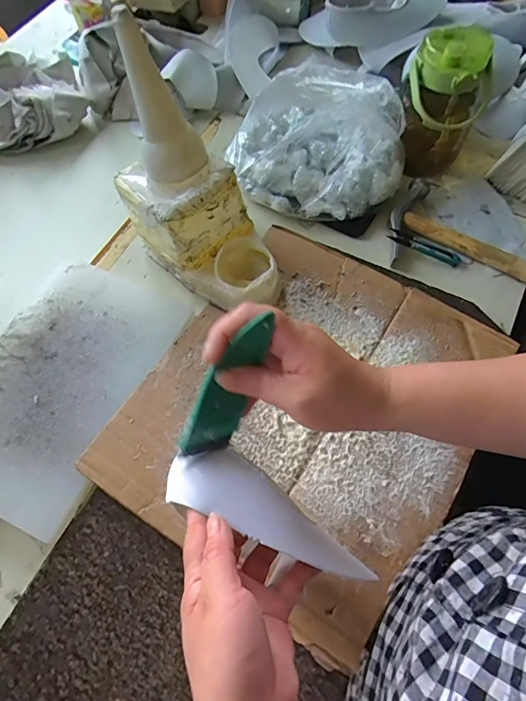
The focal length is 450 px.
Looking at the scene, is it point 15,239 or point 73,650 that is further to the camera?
point 15,239

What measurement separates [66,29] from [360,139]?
678mm

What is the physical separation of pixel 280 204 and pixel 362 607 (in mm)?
483

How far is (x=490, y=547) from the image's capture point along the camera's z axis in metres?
0.279

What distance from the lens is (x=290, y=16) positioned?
31.71 inches

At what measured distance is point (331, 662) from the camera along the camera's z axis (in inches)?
15.65

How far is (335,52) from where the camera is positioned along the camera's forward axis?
0.759 m

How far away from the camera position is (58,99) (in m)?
0.685

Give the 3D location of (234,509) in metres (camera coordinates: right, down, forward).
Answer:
(-0.021, 0.116, 0.325)

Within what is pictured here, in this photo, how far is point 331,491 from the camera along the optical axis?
45.8 centimetres

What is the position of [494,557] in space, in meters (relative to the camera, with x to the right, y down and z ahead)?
(0.142, 0.127, 0.274)

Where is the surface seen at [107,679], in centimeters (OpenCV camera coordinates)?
(-13.9, 29.5, 40.1)

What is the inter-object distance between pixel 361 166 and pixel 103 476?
0.495 metres

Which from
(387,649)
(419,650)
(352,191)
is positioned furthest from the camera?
(352,191)

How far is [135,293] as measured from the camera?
0.562 meters

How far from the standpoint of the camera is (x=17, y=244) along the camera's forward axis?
0.626 metres

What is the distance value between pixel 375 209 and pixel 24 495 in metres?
0.550

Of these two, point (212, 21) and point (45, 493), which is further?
point (212, 21)

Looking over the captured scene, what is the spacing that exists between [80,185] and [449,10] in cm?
64.7

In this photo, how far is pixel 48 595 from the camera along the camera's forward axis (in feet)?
1.403

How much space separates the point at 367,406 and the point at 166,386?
0.885 ft

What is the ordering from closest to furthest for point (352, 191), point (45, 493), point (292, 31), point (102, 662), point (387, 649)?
point (387, 649)
point (102, 662)
point (45, 493)
point (352, 191)
point (292, 31)

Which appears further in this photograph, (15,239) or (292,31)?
(292,31)
